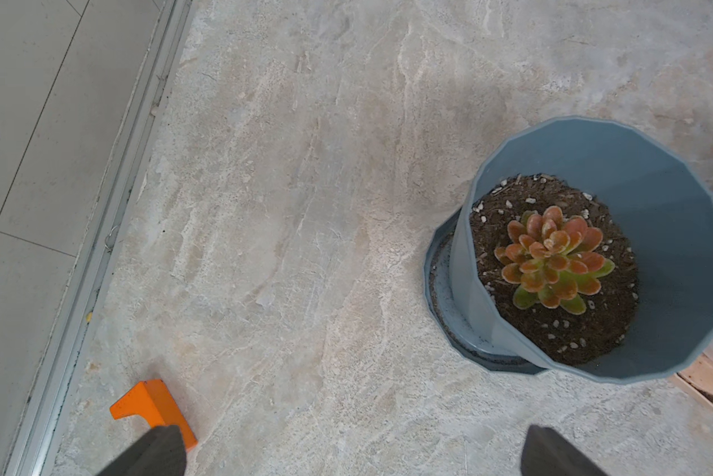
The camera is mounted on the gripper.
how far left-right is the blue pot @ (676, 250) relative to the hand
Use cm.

right: 19.5

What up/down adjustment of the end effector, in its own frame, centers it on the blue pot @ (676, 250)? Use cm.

down: 2.7

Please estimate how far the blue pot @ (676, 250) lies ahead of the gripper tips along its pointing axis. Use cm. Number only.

13.3

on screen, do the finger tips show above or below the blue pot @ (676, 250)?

below

